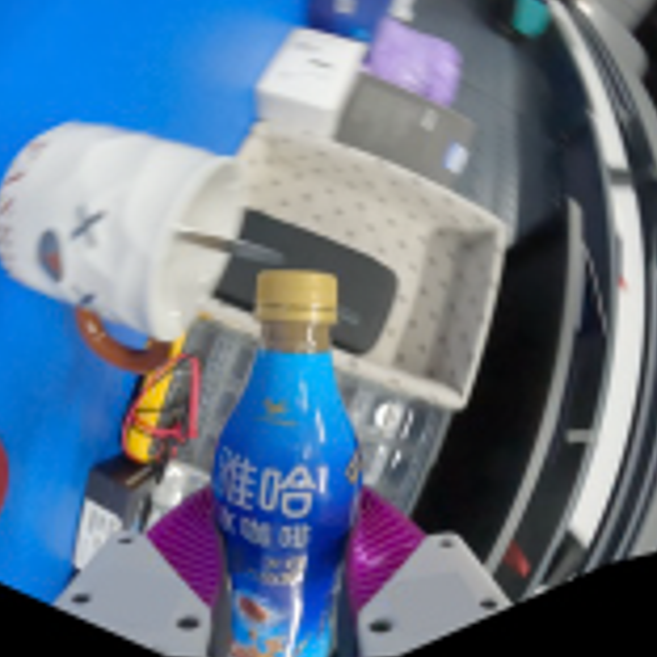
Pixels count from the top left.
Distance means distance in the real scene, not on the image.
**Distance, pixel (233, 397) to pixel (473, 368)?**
Between pixel (233, 397) and pixel (473, 368), the distance is 30 centimetres.

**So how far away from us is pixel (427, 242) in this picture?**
Pixel (427, 242) has a depth from the camera of 49 centimetres.

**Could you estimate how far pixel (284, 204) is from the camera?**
The range from the camera to pixel (284, 204) is 48 centimetres.

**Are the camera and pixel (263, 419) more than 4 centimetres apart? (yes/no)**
Yes

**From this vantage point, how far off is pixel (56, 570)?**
Pixel (56, 570) appears at a camera distance of 23 centimetres.

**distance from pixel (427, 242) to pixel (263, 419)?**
Pixel (263, 419) lies at a distance from pixel (427, 242) of about 45 centimetres.

